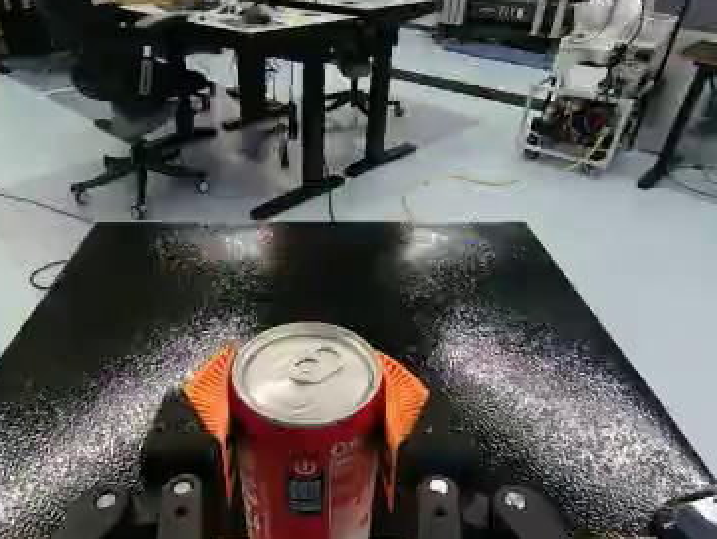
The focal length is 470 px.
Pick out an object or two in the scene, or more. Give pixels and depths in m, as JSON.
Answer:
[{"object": "can", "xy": [306, 512], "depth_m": 0.170}]

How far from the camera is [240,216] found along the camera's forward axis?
2229mm

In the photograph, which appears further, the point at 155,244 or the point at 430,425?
the point at 155,244

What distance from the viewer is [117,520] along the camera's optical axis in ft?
0.36

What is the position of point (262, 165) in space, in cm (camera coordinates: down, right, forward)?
(-59.7, -56.0, 273.8)

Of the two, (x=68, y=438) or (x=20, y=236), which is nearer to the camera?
(x=68, y=438)

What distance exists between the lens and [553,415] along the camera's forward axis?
31.9 centimetres

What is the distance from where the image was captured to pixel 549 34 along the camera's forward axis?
5.23 m

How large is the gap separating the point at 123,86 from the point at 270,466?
6.656ft

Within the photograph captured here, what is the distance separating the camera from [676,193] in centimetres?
271.1

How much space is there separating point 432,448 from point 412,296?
0.28m

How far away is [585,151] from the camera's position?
9.172 ft

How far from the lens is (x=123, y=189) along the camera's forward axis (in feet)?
7.65

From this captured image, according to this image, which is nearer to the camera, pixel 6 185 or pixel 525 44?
pixel 6 185

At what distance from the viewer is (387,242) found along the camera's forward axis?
48.1cm

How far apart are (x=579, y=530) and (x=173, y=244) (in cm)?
39.6

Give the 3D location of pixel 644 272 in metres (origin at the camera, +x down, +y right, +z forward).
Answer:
(0.019, 1.141, 2.023)

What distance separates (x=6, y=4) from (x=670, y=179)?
18.454ft
